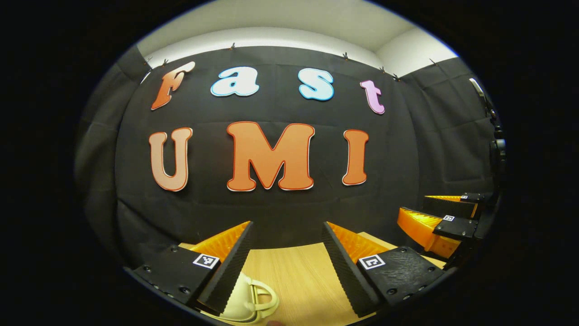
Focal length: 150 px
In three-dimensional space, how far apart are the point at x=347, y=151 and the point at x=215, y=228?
About 783 millimeters.
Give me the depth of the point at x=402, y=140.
It's about 726 millimeters away.
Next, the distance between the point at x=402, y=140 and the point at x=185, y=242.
About 1515 millimeters apart.
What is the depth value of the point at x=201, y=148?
Looks like 548 millimeters.
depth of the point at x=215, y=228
Close to 578 millimeters.
